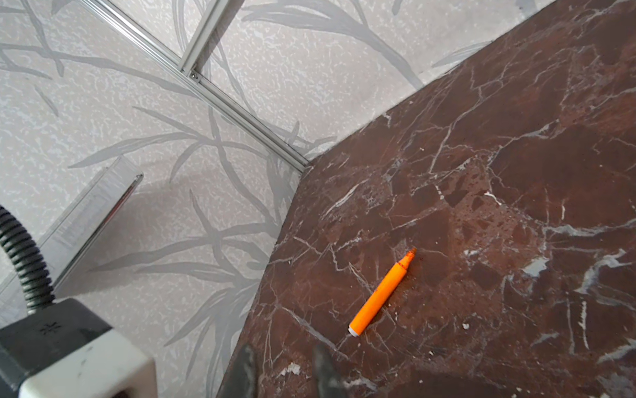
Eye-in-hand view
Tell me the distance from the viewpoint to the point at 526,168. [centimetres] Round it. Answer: Around 39 cm.
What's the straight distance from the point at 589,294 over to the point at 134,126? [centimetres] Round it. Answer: Around 79 cm.
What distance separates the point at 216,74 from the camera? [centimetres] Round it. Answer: Around 84 cm.
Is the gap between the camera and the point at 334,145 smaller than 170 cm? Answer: Yep.
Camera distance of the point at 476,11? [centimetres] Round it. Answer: Around 57 cm.
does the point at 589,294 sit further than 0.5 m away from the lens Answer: Nope.
